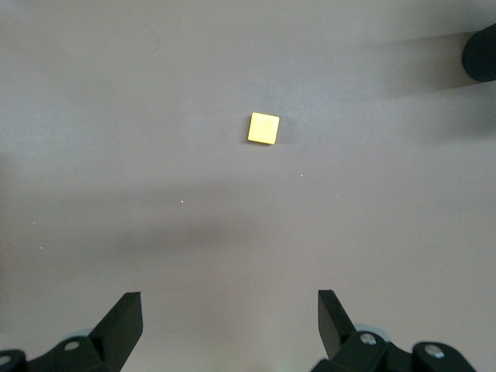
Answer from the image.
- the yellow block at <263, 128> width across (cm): 5.3
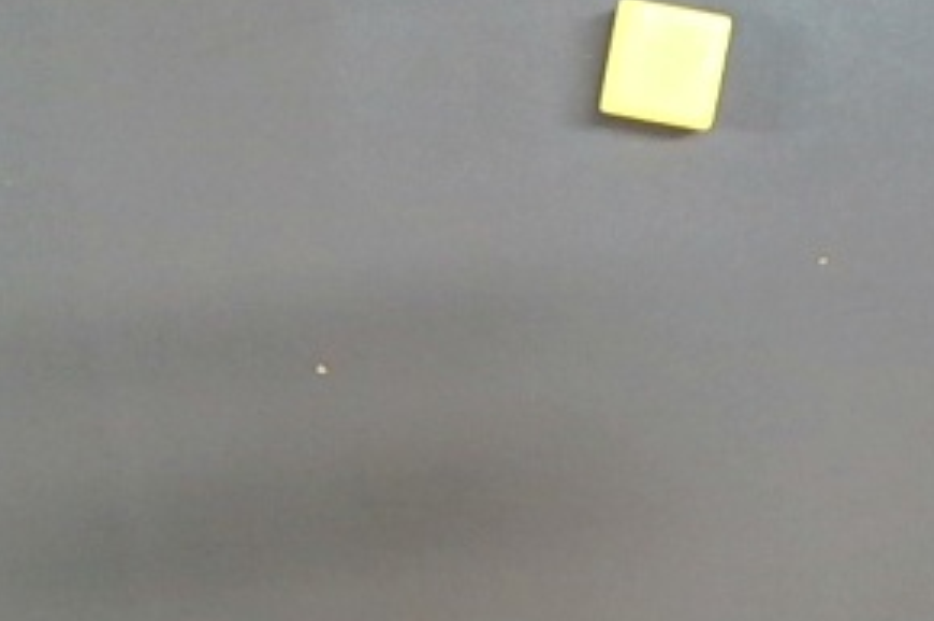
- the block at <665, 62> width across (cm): 5.1
